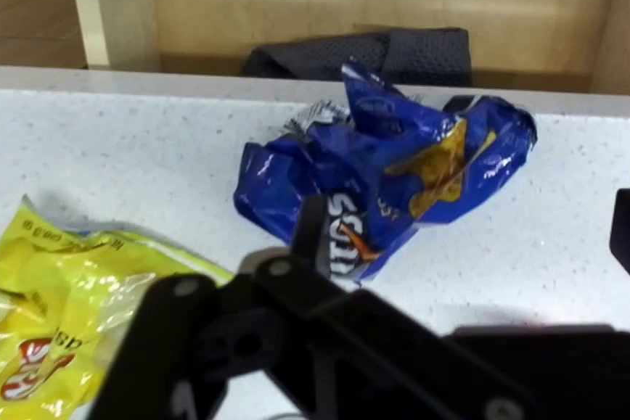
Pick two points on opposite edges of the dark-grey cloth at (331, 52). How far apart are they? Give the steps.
Real span ≈ 15.9 cm
Endpoints: (253, 50), (469, 57)
Span in the image = √((469 - 253)² + (57 - 50)²) = 216 px
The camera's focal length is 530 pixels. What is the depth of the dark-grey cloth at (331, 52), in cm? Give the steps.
Distance from the camera = focal length × real span / span in the image = 530 × 15.9 / 216 = 39.0 cm
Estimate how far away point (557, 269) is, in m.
0.317
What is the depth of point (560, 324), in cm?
33.0
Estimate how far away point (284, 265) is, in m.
0.117
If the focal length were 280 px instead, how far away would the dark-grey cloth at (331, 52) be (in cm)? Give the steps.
Distance from the camera = focal length × real span / span in the image = 280 × 15.9 / 216 = 20.6 cm
